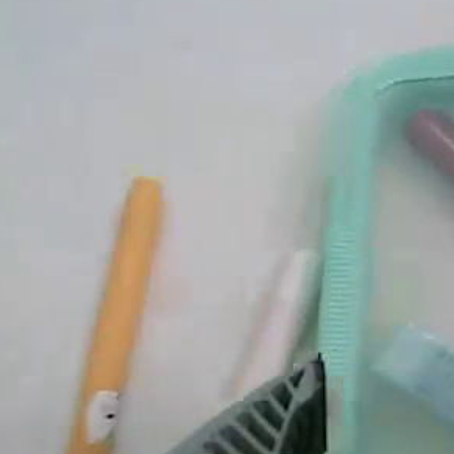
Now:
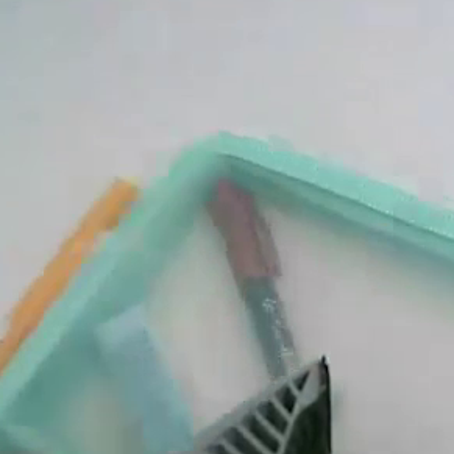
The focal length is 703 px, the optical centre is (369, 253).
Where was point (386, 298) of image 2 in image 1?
[225, 238]
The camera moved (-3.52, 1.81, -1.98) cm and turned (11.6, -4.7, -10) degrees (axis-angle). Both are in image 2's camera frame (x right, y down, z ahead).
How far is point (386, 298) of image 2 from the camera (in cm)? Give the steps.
Match in image 1: (225, 238)
Lens distortion: small
With the camera's turn undone = (225, 238) rotated by (-11.6, 4.7, 10) degrees = (275, 360)
Shift in x = 275 − 386 = -111 px
Pixels from centre = 275 − 369 = -94 px
Depth = (focal length × move right − pixels from centre × move ahead) / shift = (703 × (-3.52) − (-94) × (-1.98)) / (-111) = (-2474.56 − 186.12) / (-111) = -2660.68 / (-111) = 24.0 cm
